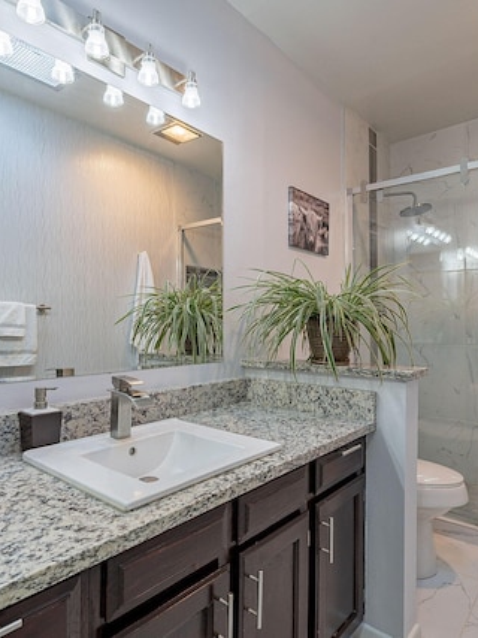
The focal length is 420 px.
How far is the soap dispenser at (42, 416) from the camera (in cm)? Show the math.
Edge pixels: (40, 386), (40, 447)
Real size ≈ 16.3 cm
Size in the image = 447 - 386 = 61 px
Distance from the camera = focal length · real size / size in the image = 420 · 16.3 / 61 = 112.2 cm
